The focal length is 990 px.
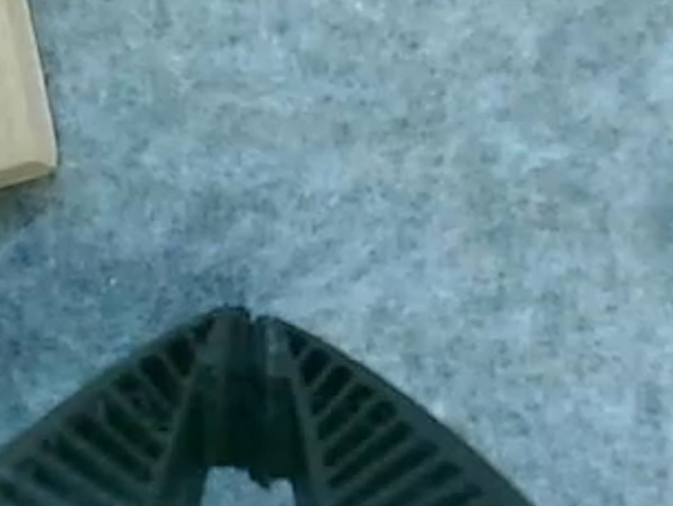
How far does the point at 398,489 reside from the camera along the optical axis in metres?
0.10

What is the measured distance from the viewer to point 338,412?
0.11m

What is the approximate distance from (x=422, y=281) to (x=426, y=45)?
0.108 feet

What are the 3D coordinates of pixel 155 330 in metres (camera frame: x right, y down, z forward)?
(-0.025, 0.011, 0.140)

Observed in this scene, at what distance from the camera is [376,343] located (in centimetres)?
13.8

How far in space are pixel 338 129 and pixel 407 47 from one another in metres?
0.01

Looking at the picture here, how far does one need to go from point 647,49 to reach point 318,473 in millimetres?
75

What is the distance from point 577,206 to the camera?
13.6 centimetres

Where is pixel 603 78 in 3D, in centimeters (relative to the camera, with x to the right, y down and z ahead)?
(3.7, -2.4, 13.6)

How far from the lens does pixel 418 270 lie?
0.451 feet

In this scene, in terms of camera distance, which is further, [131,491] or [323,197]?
[323,197]

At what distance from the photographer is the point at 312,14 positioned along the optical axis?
0.460 ft

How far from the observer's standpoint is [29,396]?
5.59 inches

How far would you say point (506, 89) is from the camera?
5.39 inches

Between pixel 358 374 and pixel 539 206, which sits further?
pixel 539 206

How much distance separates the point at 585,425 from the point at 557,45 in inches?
2.01

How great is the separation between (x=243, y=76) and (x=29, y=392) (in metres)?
0.05

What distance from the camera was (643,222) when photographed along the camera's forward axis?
0.14m

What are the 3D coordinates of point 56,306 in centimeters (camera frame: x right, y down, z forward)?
(-4.0, 0.7, 14.2)

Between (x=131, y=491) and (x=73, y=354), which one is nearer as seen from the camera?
(x=131, y=491)
